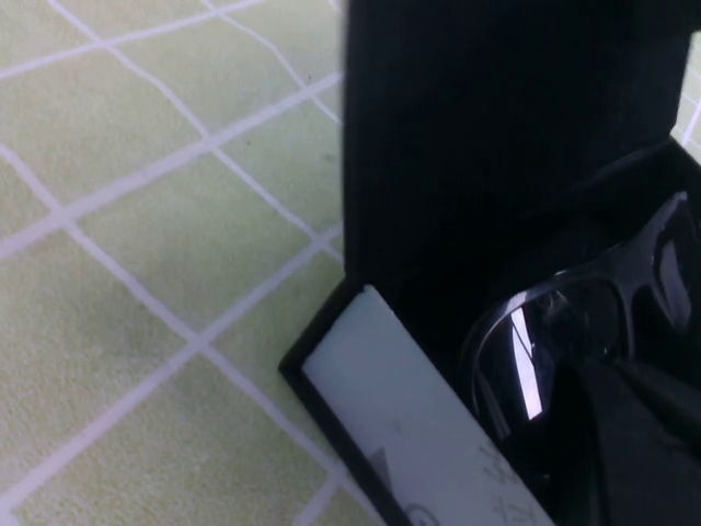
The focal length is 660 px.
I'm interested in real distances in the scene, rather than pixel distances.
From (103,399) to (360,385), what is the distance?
4.8 centimetres

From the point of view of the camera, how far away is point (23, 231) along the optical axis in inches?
5.29

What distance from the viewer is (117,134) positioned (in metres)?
0.160

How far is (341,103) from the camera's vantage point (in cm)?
21.1

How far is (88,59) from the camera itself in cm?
17.1

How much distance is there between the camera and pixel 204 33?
20.1cm

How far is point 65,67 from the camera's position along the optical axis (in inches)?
6.52

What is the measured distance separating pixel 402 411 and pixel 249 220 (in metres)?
0.066

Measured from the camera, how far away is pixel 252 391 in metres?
0.136

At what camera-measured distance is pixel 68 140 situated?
6.00 inches

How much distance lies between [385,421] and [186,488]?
0.038m

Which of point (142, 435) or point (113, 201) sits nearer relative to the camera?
point (142, 435)

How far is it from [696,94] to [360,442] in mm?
330

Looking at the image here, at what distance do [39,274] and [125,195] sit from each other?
0.029 meters

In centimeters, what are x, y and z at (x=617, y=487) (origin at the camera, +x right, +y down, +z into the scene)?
(2.8, 2.3, 7.0)

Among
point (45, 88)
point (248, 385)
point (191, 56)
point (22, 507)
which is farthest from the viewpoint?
point (191, 56)

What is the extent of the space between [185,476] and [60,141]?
8.2 cm

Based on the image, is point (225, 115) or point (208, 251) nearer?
point (208, 251)

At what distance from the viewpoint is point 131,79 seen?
173 millimetres

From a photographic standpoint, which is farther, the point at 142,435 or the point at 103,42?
the point at 103,42

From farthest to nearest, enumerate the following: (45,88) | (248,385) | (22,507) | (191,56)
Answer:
(191,56) → (45,88) → (248,385) → (22,507)

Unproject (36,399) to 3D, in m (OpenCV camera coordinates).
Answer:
(-0.054, 0.022, 0.117)

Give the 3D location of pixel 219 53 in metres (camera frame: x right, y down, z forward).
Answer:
(-0.038, -0.065, 0.198)
